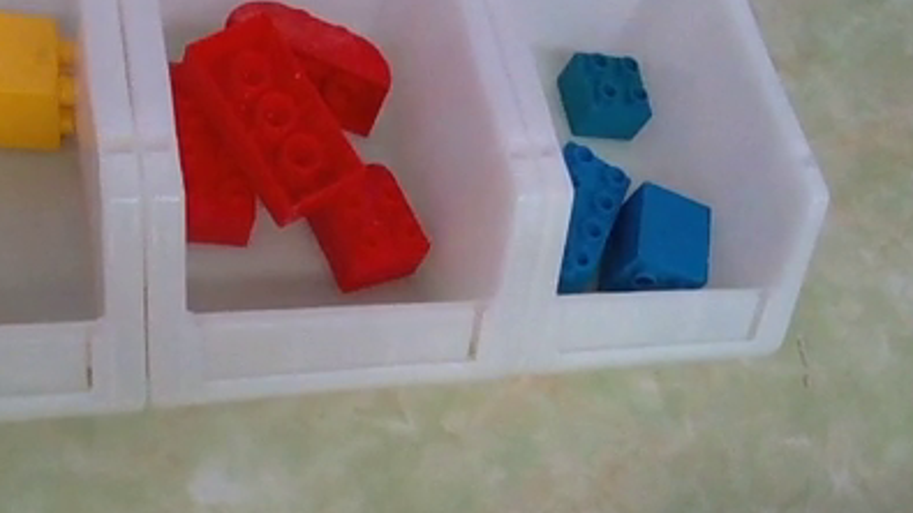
The blue lego located at x=606, y=107 — how wide is it in reality (meters)?
0.038 m
Of the blue lego located at x=606, y=107 and the yellow-orange lego located at x=1, y=68, which sits deeper in the scene?
the blue lego
